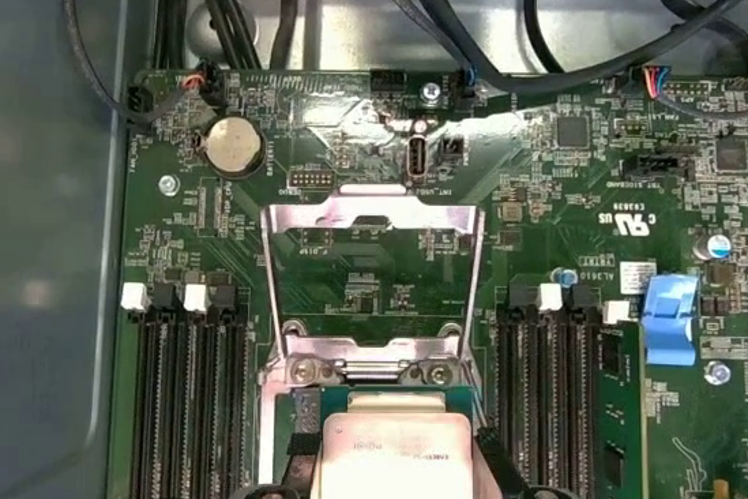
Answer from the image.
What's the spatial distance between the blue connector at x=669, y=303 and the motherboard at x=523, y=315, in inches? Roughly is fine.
~2 in

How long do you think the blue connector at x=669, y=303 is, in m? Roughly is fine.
Looks like 0.03 m.

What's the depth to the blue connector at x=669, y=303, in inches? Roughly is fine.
It's roughly 7 in from the lens.

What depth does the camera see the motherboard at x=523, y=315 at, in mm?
It's roughly 176 mm from the lens.

